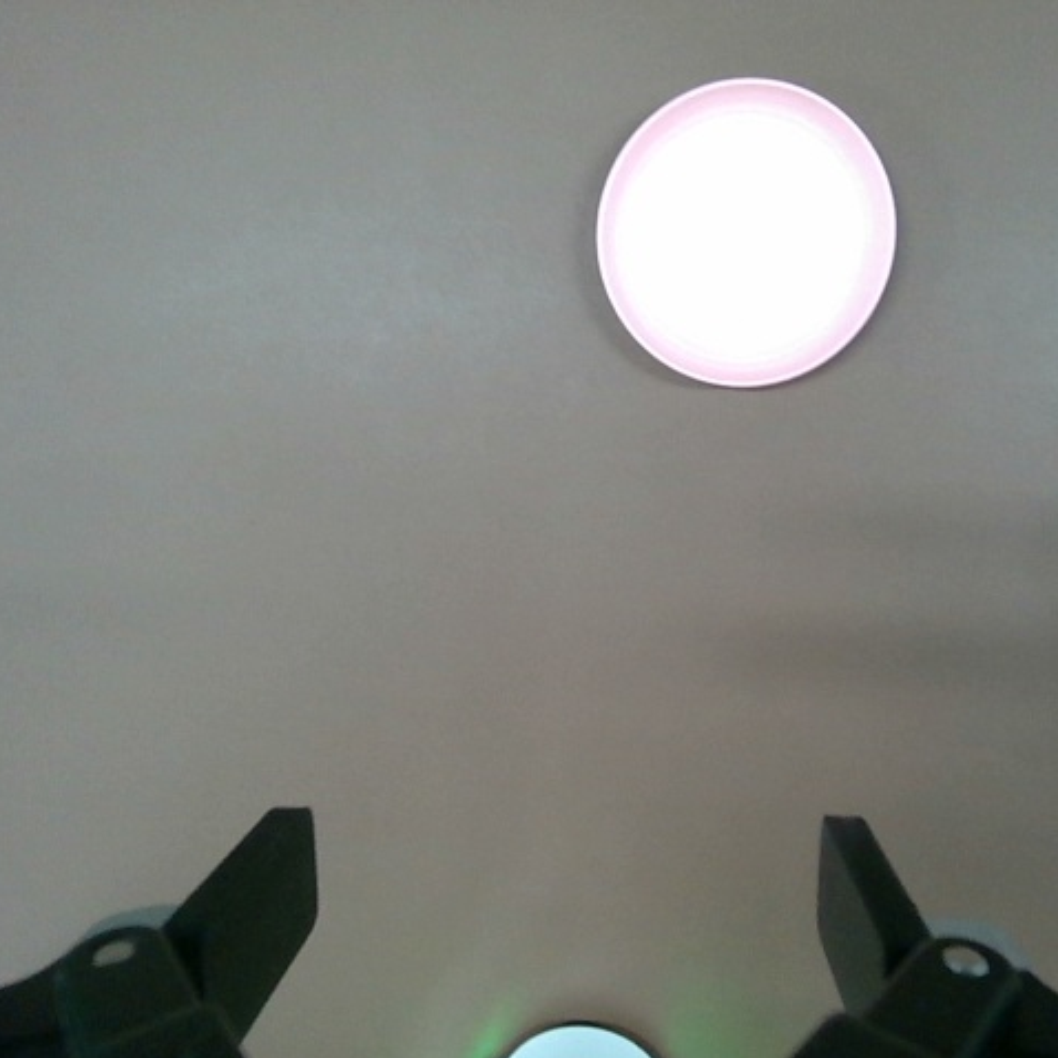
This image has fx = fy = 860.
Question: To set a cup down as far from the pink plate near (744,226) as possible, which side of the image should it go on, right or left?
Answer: Left.

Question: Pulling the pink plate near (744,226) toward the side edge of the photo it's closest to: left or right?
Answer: Right.

